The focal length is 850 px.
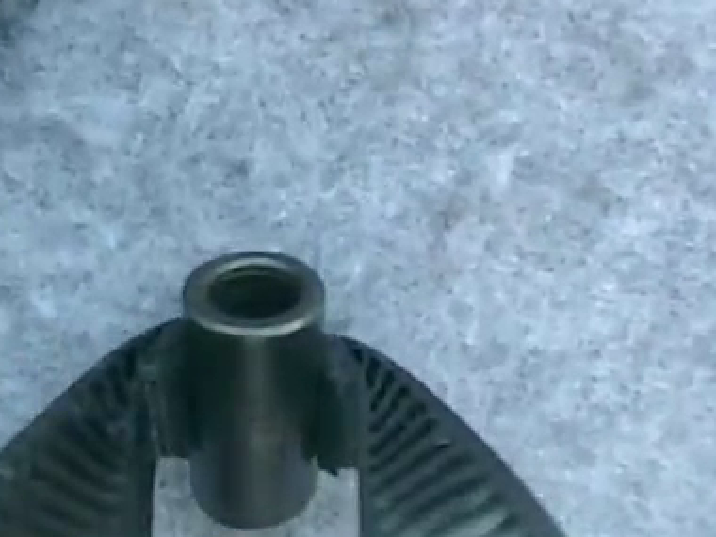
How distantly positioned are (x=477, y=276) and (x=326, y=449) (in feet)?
0.119

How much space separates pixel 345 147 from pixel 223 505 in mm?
55

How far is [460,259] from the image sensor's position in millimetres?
131

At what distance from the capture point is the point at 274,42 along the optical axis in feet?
0.427

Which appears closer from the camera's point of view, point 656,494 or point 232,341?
point 232,341

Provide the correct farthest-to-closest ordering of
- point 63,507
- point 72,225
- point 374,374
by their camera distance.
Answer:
1. point 72,225
2. point 374,374
3. point 63,507

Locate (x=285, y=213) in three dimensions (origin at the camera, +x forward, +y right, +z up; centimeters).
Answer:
(13.2, -1.1, 0.9)

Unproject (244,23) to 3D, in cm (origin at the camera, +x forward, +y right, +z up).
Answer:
(13.0, -1.8, 3.8)

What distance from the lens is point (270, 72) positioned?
13.0 centimetres

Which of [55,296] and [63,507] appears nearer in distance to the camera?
[63,507]

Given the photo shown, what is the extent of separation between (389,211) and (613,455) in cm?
5.0

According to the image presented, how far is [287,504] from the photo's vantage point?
4.67 inches

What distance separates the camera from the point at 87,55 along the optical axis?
0.131 m

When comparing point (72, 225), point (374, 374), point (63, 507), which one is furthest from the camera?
point (72, 225)

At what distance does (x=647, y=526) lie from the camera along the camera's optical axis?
0.134 meters

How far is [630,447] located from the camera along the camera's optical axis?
13.3 cm

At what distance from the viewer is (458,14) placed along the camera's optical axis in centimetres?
12.9

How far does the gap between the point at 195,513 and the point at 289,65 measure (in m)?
0.071

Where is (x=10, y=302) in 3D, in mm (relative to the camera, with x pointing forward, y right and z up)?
(134, -55, -5)

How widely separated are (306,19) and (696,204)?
0.066 meters

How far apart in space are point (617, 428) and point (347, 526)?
4.4cm

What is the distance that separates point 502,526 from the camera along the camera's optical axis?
90 mm

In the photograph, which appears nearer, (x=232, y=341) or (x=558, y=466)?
(x=232, y=341)
